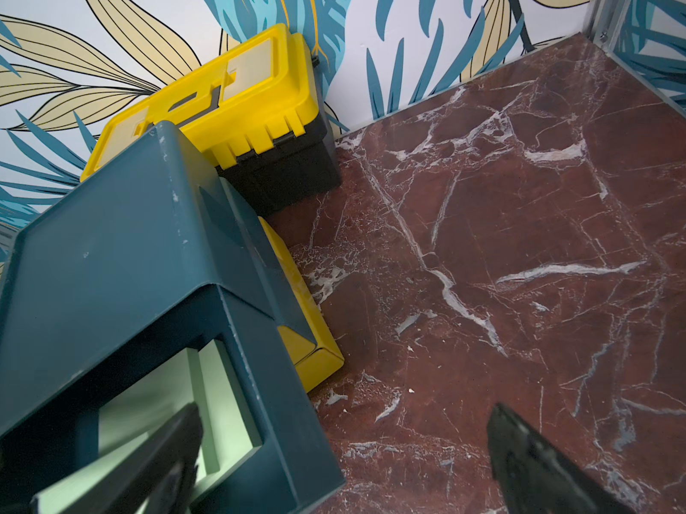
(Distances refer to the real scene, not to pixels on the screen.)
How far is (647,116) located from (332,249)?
417 millimetres

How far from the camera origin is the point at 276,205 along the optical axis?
18.92 inches

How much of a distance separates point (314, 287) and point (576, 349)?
0.966 ft

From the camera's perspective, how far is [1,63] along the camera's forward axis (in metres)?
0.413

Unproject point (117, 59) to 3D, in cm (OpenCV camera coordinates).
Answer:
(-33.7, -27.6, 42.6)

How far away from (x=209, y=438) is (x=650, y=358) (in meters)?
0.358

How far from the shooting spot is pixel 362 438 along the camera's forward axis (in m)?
0.302

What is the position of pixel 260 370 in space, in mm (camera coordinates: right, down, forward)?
(-45, 57, 157)

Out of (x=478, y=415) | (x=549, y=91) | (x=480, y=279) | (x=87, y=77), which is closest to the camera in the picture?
(x=478, y=415)

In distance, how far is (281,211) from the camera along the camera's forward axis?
19.49 inches

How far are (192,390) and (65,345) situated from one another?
0.264 feet

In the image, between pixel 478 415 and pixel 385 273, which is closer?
pixel 478 415

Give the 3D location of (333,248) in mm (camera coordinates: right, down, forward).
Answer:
(-14, -12, 423)

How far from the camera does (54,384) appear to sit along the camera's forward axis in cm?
16.7

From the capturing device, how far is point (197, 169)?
256 millimetres

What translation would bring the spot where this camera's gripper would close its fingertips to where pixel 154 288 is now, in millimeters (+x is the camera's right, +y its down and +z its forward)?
(-113, -32, 77)

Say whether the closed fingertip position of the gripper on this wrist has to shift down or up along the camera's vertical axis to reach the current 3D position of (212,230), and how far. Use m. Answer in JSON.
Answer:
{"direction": "up", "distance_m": 0.067}

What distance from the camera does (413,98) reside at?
527 millimetres

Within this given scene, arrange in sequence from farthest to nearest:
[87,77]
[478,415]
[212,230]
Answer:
[87,77] > [478,415] > [212,230]

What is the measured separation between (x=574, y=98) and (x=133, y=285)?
0.542 m

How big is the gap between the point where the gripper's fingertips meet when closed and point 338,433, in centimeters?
25.1

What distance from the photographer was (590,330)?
0.904ft

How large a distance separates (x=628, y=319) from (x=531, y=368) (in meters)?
0.096

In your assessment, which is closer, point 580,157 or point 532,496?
point 532,496

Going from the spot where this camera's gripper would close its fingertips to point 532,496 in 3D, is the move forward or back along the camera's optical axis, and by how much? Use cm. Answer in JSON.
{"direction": "back", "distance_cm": 1.8}

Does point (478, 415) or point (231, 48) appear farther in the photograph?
point (231, 48)

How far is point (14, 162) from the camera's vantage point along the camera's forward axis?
52.9cm
